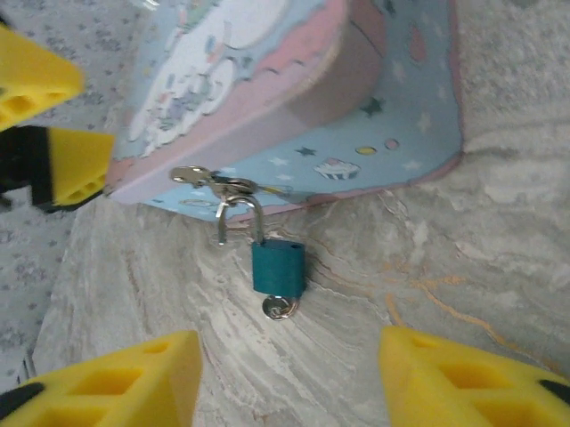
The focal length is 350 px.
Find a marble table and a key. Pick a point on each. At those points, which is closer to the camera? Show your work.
Marble table: at (463, 267), depth: about 11.7 cm
Key: at (280, 308), depth: about 16.9 cm
Comparison: 11.7 < 16.9
Answer: marble table
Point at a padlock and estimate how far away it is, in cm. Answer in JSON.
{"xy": [278, 266], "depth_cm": 15.4}
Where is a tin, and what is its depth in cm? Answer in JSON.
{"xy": [383, 124], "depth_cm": 10.3}
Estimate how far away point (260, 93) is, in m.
0.10
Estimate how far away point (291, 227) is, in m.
0.18
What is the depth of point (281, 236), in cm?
18.9
